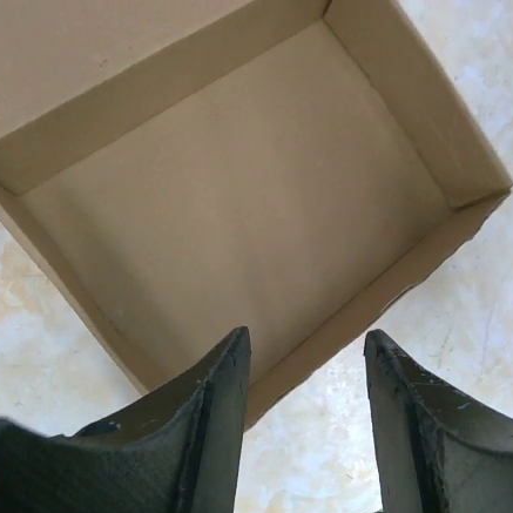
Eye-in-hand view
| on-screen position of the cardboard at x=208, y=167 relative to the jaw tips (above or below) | Above. |
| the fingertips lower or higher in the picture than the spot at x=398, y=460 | Higher. |
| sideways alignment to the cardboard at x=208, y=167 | 7.0 cm left. |
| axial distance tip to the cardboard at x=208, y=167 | 17.2 cm. |
